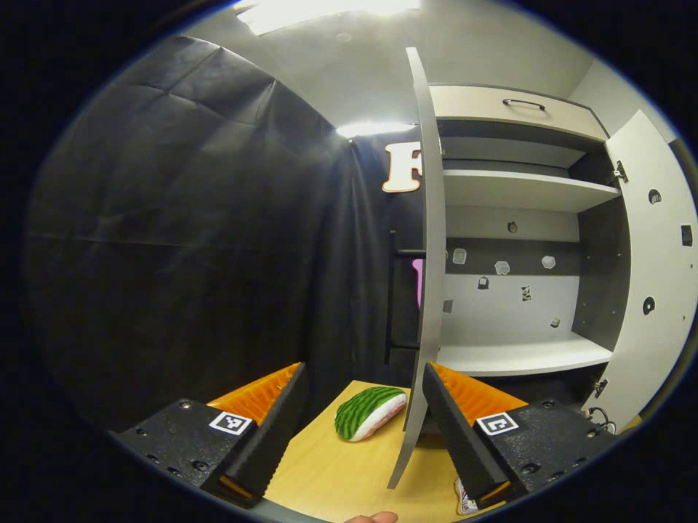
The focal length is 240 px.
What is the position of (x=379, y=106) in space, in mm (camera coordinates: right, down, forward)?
(122, -810, 837)

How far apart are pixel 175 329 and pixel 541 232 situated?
3.117 ft

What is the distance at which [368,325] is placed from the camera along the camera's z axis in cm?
98.6

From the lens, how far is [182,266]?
1.239ft

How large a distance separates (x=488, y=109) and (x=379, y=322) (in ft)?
3.127

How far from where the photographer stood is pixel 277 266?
0.651 meters

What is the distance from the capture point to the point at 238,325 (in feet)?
1.686

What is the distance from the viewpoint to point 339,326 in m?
0.923

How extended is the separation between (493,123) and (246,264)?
0.699 m

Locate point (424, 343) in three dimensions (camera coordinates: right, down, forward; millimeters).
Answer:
(60, 75, 169)

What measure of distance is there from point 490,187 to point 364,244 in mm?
653

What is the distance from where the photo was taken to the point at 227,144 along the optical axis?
0.439 m

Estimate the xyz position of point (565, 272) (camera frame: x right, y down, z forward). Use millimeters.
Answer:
(629, 34, 460)

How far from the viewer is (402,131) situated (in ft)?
3.175

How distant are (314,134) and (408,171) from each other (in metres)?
0.440

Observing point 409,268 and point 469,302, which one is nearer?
point 469,302

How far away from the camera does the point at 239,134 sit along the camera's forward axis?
466 millimetres

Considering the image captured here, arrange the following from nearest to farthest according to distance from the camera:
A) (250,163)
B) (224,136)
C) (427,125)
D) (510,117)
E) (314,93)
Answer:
1. (427,125)
2. (510,117)
3. (224,136)
4. (250,163)
5. (314,93)

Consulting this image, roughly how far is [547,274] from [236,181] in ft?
2.915

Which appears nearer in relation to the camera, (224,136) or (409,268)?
(224,136)

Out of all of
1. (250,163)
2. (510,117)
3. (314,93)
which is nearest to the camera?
(510,117)

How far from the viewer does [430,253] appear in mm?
170

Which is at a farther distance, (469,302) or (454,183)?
(469,302)
